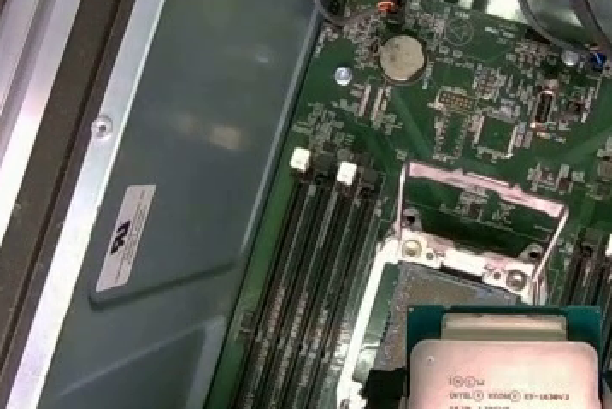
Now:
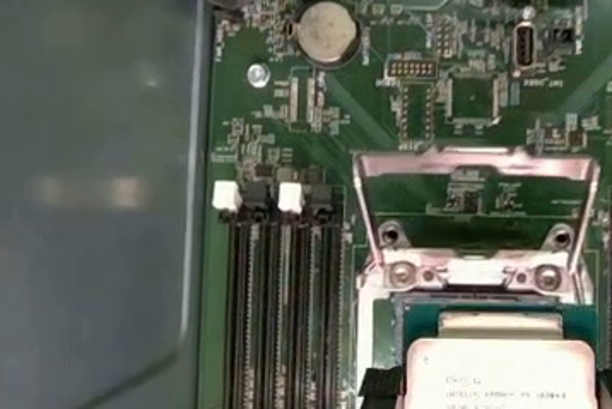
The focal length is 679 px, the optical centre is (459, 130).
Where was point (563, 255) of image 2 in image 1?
[531, 267]
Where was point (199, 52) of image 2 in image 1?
[305, 47]
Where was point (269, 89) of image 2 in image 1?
[348, 88]
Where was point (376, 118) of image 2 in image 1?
[421, 130]
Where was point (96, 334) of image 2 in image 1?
[199, 234]
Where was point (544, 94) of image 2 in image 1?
[549, 146]
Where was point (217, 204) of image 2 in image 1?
[293, 164]
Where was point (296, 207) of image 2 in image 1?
[348, 181]
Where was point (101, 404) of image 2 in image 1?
[189, 282]
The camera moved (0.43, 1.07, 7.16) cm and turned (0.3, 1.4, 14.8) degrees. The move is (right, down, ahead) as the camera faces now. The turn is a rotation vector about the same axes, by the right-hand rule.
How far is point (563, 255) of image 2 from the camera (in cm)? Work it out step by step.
In image 1: (531, 267)
Lens distortion: small
Without the rotation = (531, 267) rotated by (-0.3, -1.4, -14.8) degrees = (547, 249)
Disparity in x = 547 − 563 = -16 px
Pixels from centre = 547 − 459 = 88 px
Depth = (focal length × move right − pixels from centre × move ahead) / disparity = (679 × 0.43 − 88 × 7.16) / (-16) = (291.97 − 630.08) / (-16) = -338.11 / (-16) = 21.1 cm
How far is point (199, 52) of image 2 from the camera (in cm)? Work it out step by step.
In image 1: (305, 47)
Lens distortion: small
Without the rotation = (305, 47) rotated by (-0.3, -1.4, -14.8) degrees = (272, 95)
Disparity in x = 272 − 199 = 73 px
Pixels from centre = 272 − 459 = -187 px
Depth = (focal length × move right − pixels from centre × move ahead) / disparity = (679 × 0.43 − (-187) × 7.16) / 73 = (291.97 − (-1338.92)) / 73 = 1630.89 / 73 = 22.3 cm
